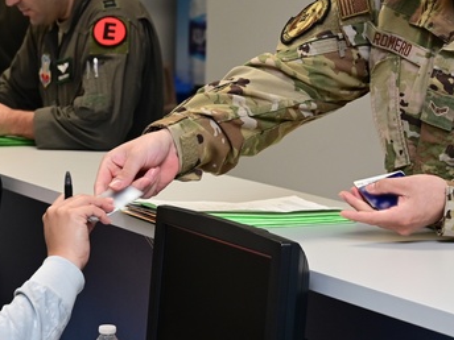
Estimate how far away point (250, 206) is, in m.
1.952
